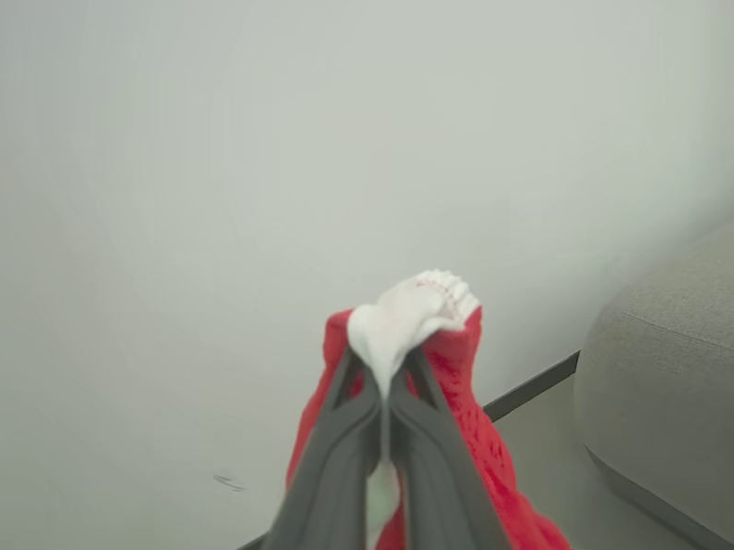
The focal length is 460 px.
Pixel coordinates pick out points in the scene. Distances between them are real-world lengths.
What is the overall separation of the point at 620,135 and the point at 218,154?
76.2 centimetres

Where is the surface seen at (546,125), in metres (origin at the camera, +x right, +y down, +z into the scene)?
(0.319, -0.266, 0.799)

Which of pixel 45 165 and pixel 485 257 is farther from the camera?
pixel 485 257

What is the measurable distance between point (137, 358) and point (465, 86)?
62.3 cm

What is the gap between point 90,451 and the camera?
0.603m

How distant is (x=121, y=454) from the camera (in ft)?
2.039

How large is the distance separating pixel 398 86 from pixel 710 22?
0.754 m

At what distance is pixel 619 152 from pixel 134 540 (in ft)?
3.629

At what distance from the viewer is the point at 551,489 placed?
2.412 feet

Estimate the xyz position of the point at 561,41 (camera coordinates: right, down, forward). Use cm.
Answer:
(33.1, -39.7, 76.4)

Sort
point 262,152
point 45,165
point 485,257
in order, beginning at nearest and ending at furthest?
point 45,165 < point 262,152 < point 485,257

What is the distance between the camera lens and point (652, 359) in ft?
1.722

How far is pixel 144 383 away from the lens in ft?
2.018

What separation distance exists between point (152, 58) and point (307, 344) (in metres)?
0.424

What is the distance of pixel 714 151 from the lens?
102.9 cm

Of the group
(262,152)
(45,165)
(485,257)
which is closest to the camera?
(45,165)

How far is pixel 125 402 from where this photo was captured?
0.610m

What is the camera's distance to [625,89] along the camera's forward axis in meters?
0.855

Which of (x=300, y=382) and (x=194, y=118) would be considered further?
(x=300, y=382)

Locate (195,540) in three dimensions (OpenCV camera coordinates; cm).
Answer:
(-27.8, 42.8, 69.9)

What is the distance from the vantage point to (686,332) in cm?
49.9

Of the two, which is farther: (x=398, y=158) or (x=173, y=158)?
(x=398, y=158)

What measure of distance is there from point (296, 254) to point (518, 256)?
43.2 centimetres
